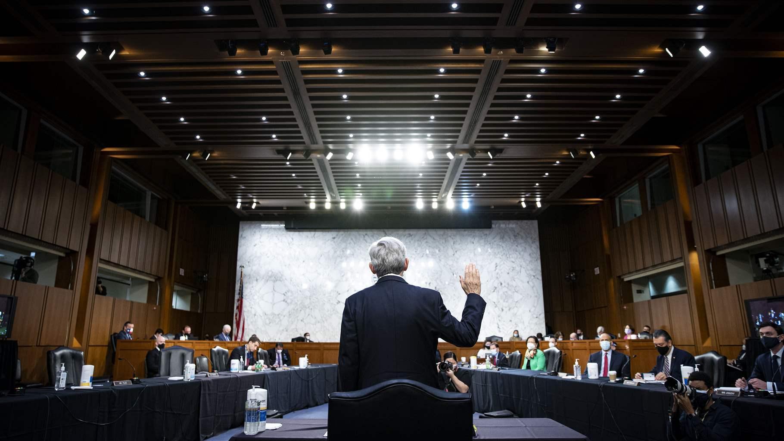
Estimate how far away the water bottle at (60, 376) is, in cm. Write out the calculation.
Opposite edges: (63, 363), (58, 390)
Physical size ≈ 24.7 cm
Size in the image = √((63 - 58)² + (390 - 363)²) = 27 px
Focal length ≈ 480 px
Depth = focal length × physical size / size in the image = 480 × 24.7 / 27 = 439.1 cm
